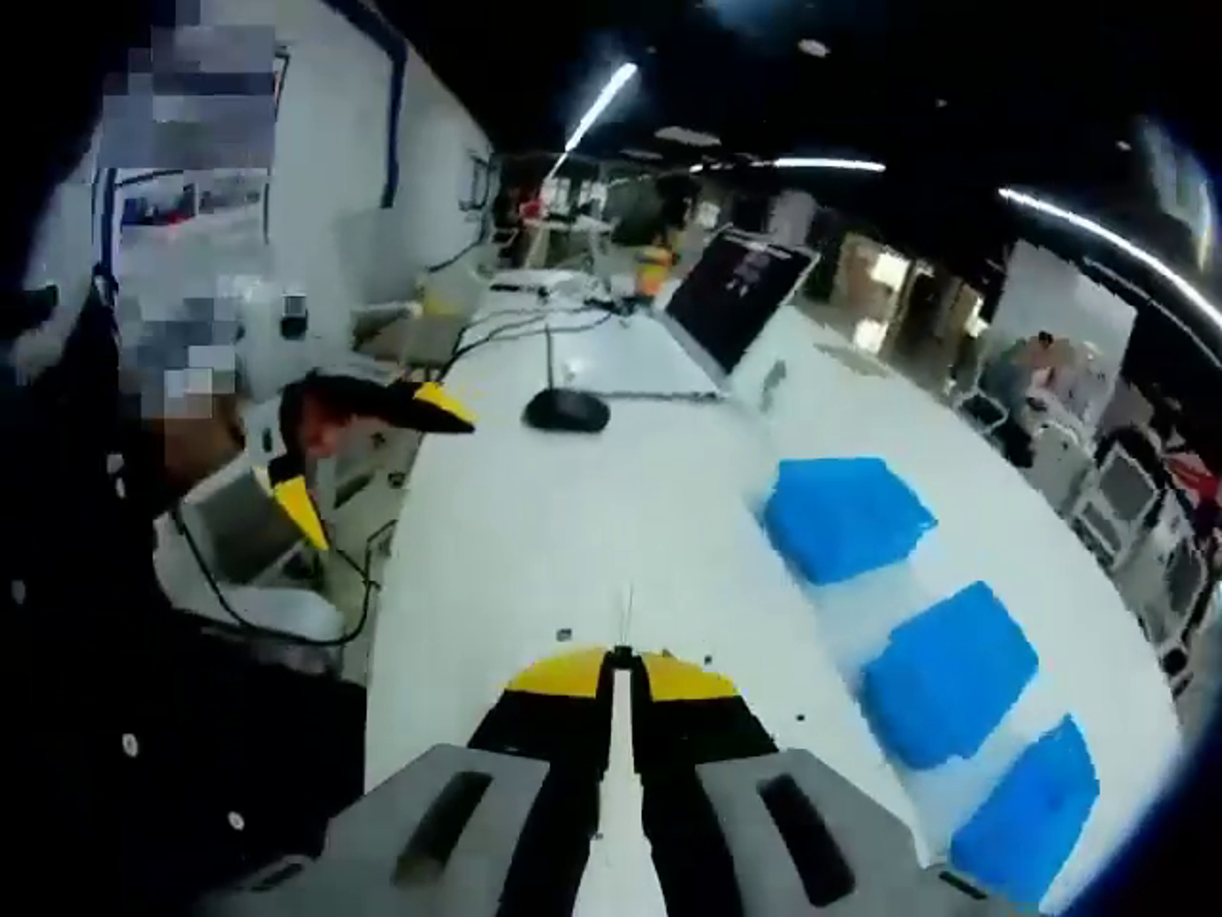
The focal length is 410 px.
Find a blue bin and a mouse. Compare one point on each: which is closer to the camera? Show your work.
Blue bin: pixel (909, 705), depth ≈ 16.9 cm
Mouse: pixel (558, 409), depth ≈ 33.2 cm
Depths: 16.9 < 33.2
Closer: blue bin
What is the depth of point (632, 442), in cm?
33.8
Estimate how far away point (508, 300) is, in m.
0.52
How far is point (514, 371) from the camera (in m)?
0.39
